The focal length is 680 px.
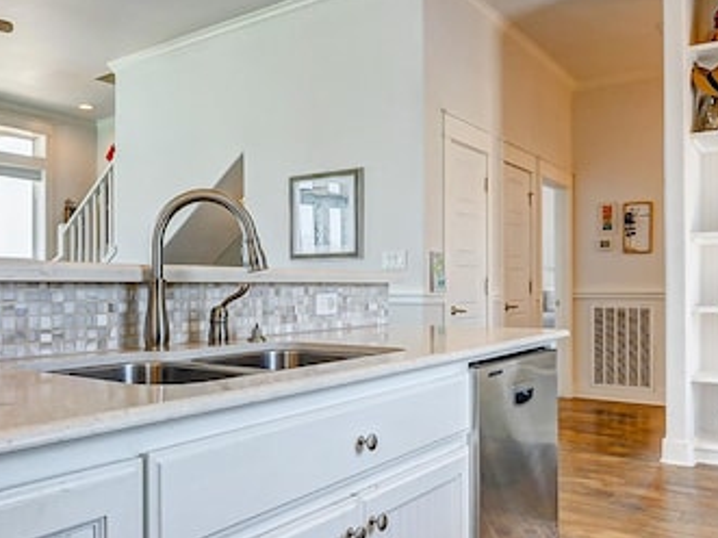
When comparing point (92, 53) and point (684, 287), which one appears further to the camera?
point (92, 53)

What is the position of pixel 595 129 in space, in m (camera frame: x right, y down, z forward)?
(2.17, -1.28, 6.57)

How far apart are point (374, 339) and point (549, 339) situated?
0.49 metres

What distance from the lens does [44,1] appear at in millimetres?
4639

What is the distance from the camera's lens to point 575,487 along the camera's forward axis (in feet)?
11.4

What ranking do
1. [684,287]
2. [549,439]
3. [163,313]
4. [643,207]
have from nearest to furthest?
[163,313]
[549,439]
[684,287]
[643,207]

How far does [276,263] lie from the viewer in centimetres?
461

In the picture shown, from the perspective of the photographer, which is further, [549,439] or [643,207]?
[643,207]

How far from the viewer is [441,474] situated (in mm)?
1417

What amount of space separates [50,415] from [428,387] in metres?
0.82

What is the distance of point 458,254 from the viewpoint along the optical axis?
4.44 m

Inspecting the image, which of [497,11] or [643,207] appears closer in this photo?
[497,11]

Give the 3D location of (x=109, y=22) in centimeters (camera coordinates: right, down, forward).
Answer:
(-185, -181, 502)

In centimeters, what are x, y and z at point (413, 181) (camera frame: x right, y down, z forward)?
(31, -50, 404)

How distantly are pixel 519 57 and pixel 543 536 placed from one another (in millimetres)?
4362

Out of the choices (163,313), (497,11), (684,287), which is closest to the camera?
(163,313)

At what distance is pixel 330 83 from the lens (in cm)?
441

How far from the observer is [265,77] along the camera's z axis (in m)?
4.76

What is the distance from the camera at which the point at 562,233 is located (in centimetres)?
650

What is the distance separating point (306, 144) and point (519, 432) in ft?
10.2

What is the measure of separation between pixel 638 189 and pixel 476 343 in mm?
5161

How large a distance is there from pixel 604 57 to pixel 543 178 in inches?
42.4

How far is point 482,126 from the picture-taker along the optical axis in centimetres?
477
